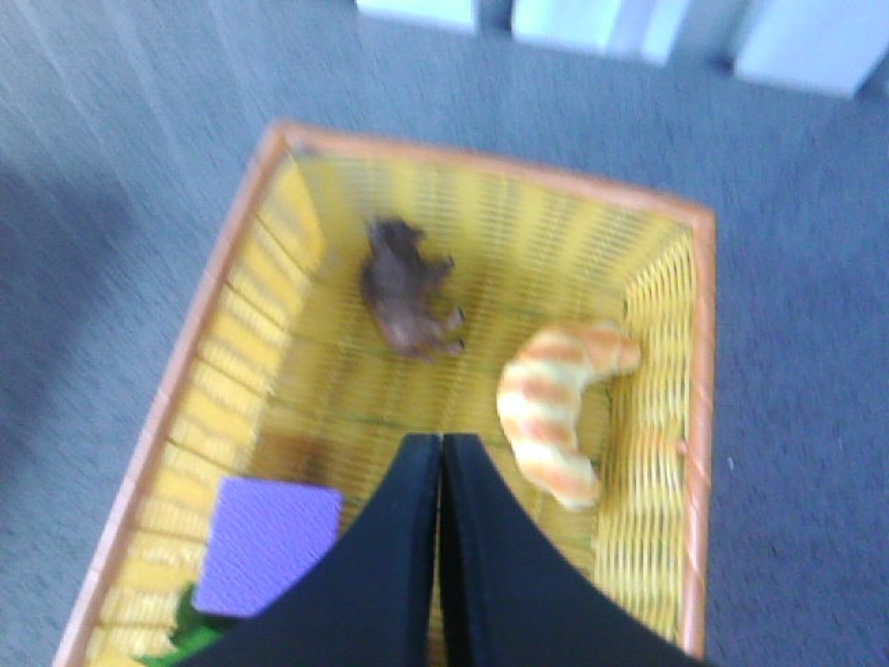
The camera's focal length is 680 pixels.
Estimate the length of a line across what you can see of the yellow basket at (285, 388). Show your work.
Real size ≈ 29.4 cm
Edge pixels: (158, 394), (710, 412)
Size in pixels = √((710 − 158)² + (412 − 394)²) = 552 px
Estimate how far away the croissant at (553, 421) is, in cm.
41.3
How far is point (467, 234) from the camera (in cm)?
46.1
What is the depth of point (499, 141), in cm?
53.0
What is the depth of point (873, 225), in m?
0.507
